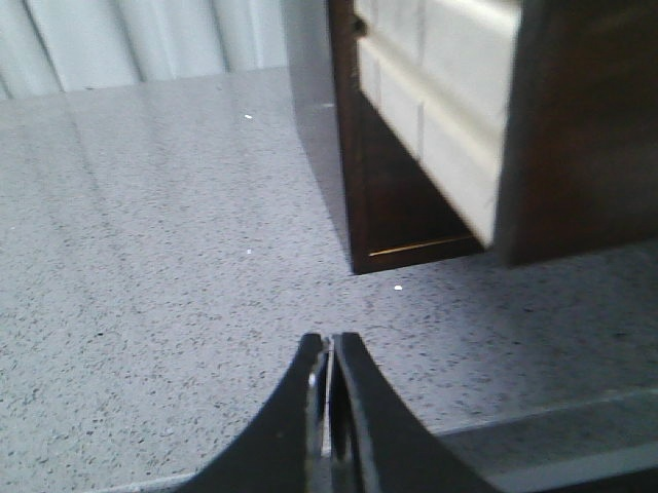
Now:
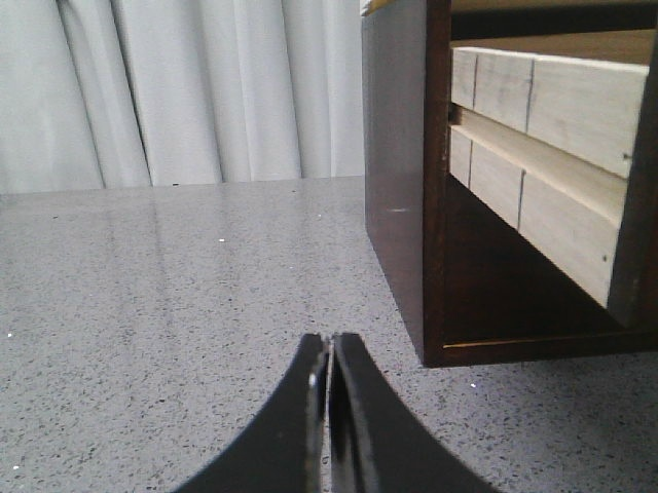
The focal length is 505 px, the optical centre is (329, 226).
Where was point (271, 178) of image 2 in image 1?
[195, 74]
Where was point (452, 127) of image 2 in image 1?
[359, 41]
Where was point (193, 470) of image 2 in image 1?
[138, 400]
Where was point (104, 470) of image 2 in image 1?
[49, 409]
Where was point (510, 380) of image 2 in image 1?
[431, 279]
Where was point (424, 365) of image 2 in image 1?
[353, 272]
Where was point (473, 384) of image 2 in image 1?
[398, 286]
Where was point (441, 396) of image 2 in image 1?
[369, 302]
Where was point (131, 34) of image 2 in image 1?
out of view
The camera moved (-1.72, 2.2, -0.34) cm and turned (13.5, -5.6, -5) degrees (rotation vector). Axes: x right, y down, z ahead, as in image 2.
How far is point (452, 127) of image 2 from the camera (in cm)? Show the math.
Match in image 1: (359, 41)
Lens distortion: small
With the camera's turn undone = (359, 41) rotated by (-13.5, 5.6, 5) degrees = (416, 171)
Parallax in y = 171 - 127 = 44 px
Pixels from centre = 171 - 226 = -55 px
Depth = (focal length * move down - pixels from centre * move ahead) / parallax = (505 * 2.2 - (-55) * (-0.34)) / 44 = (1111 - 18.7) / 44 = 1092.3 / 44 = 24.8 cm
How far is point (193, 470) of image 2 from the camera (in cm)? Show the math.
Match in image 1: (138, 400)
Lens distortion: small
With the camera's turn undone = (138, 400) rotated by (-13.5, 5.6, 5) degrees = (154, 521)
Parallax in y = 521 - 470 = 51 px
Pixels from centre = 521 - 226 = 295 px
Depth = (focal length * move down - pixels from centre * move ahead) / parallax = (505 * 2.2 - 295 * (-0.34)) / 51 = (1111 - (-100.3)) / 51 = 1211.3 / 51 = 23.8 cm
